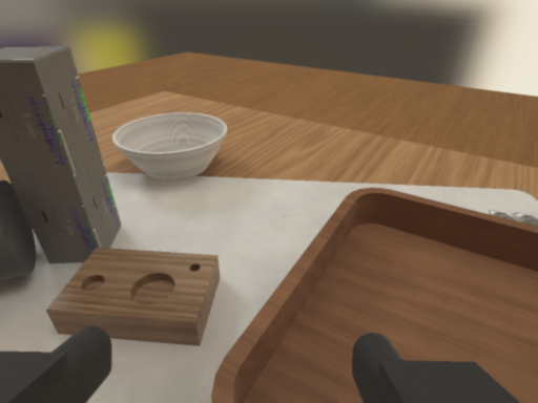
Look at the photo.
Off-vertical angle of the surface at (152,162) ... 28 deg
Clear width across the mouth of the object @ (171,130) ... 8.5 centimetres
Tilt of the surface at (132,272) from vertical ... 90 deg
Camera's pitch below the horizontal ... 33 deg
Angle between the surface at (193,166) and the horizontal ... 57 deg
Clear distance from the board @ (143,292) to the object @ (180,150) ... 8.3 centimetres
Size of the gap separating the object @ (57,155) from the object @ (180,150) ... 4.3 centimetres
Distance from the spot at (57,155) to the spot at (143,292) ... 7.4 centimetres
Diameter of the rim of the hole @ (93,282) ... 1.0 centimetres
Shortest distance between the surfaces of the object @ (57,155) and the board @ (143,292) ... 0.6 centimetres
